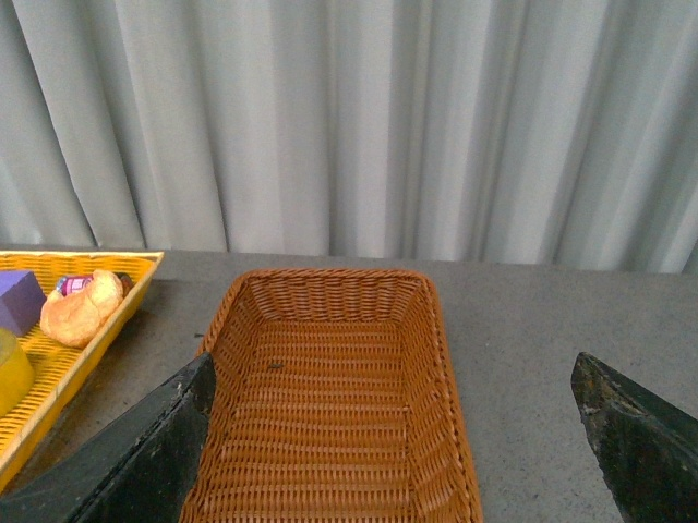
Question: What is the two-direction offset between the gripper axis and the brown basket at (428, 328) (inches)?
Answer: You'd move 2.9 inches right and 8.6 inches down.

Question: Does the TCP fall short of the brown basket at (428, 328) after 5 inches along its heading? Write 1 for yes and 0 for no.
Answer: 1

